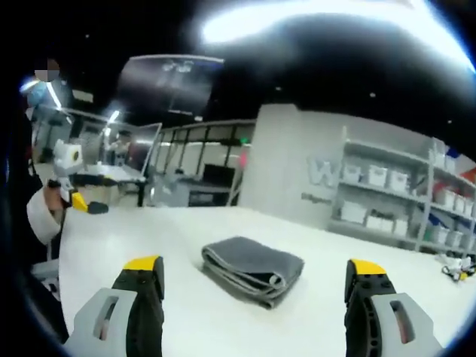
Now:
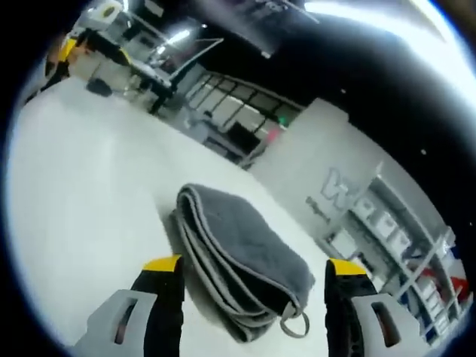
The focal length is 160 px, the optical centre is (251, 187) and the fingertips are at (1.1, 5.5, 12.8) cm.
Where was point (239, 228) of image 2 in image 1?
[243, 254]
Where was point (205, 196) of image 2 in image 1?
[216, 248]
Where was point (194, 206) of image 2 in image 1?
[213, 256]
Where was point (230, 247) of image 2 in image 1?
[240, 266]
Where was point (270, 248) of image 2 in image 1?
[264, 256]
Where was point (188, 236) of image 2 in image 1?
[218, 271]
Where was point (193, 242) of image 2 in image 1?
[222, 272]
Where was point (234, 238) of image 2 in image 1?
[242, 260]
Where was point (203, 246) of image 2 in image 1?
[228, 271]
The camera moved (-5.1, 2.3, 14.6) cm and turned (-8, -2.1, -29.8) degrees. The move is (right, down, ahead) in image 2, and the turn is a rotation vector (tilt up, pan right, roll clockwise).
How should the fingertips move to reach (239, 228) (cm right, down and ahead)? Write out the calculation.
Same point in image 1: (243, 254)
Lens distortion: too large to triangulate
Estimated depth: about 18.9 cm
Right of the camera = (x - centre x) * depth / focal length = (239 - 251) * 18.9 / 160 = -1.4 cm
Down from the camera = (y - centre y) * depth / focal length = (228 - 187) * 18.9 / 160 = 4.8 cm
From the fingertips = (right, down, depth) - fingertips = (-1.4, 4.8, 18.9) - (1.1, 5.5, 12.8) = (-2.5, -0.7, 6.1) cm
Would the fingertips close on that exact spot? no
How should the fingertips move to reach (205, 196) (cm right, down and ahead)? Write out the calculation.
Same point in image 1: (216, 248)
Lens distortion: small
With the camera's turn undone = (216, 248) rotated by (8, 2.1, 29.8) degrees = (204, 202)
Disparity in y = 202 - 196 = 6 px, too small to triangulate
Estimated depth: about 18.2 cm
Right of the camera: about -5.5 cm
Down from the camera: about 1.1 cm
From the fingertips = (right, down, depth) - fingertips = (-5.5, 1.1, 18.2) - (1.1, 5.5, 12.8) = (-6.6, -4.4, 5.4) cm
Would the fingertips close on that exact spot? no
